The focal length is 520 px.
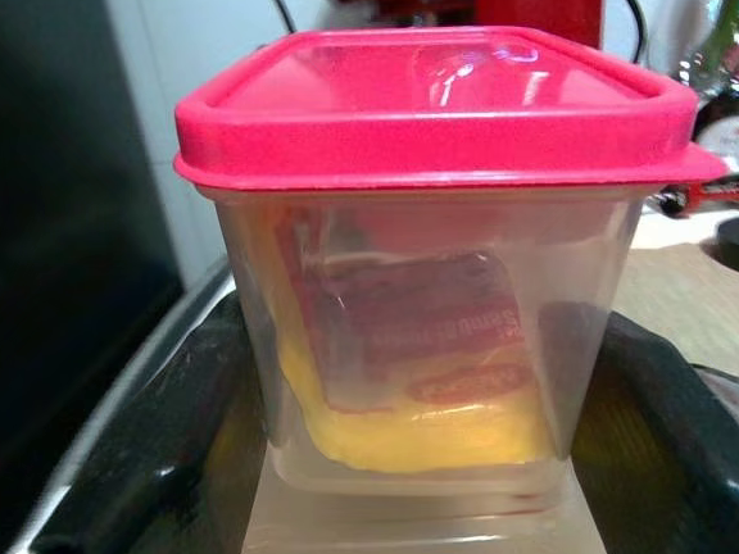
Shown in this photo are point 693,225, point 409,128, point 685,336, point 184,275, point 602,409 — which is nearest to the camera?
point 409,128

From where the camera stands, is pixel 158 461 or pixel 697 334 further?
pixel 697 334

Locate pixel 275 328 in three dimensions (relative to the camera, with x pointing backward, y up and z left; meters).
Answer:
(-0.073, -0.007, 0.013)

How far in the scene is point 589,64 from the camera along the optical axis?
0.279 ft

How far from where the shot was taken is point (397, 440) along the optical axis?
0.282 ft

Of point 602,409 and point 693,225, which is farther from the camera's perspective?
point 693,225

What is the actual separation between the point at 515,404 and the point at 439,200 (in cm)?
3.8

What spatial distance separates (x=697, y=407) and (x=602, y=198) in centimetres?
2.7

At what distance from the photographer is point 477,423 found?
0.273 ft

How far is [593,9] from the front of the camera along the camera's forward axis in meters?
0.35

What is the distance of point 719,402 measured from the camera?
62 millimetres

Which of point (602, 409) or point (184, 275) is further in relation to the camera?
point (184, 275)

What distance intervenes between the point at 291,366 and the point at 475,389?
2.8cm

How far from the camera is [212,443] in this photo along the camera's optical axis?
5.9 cm

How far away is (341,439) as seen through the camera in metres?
0.09

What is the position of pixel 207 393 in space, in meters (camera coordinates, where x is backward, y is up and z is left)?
(-0.063, -0.014, 0.020)

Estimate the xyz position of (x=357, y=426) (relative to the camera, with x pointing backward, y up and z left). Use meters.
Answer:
(-0.085, -0.024, 0.002)

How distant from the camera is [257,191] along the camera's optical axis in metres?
0.06

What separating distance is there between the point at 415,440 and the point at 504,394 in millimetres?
17

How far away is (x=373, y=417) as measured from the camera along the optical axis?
0.08 meters

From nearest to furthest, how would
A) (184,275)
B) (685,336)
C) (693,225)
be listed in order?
(685,336)
(693,225)
(184,275)

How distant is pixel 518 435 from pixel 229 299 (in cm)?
5.1
